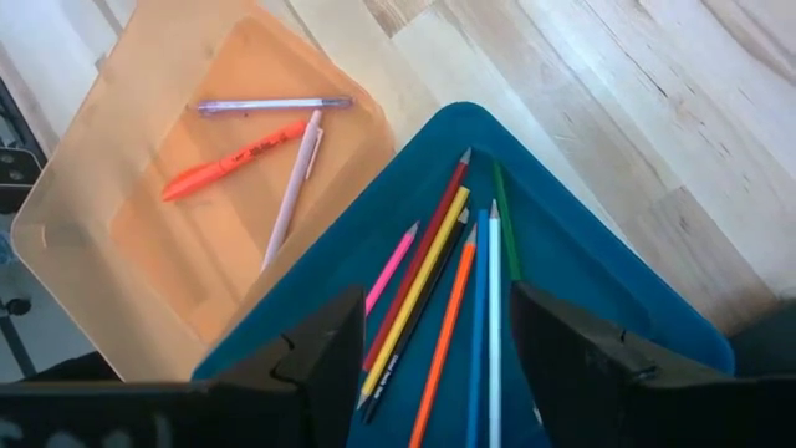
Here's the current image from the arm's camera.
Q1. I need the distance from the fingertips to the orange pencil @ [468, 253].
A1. 161 millimetres

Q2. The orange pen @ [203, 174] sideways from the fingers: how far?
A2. 167 millimetres to the left

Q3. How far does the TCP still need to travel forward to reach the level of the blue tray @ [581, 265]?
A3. 134 millimetres

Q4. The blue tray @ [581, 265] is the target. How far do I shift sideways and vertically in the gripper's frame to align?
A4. 106 millimetres to the right and 57 millimetres down

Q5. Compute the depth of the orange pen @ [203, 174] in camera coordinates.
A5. 322 millimetres

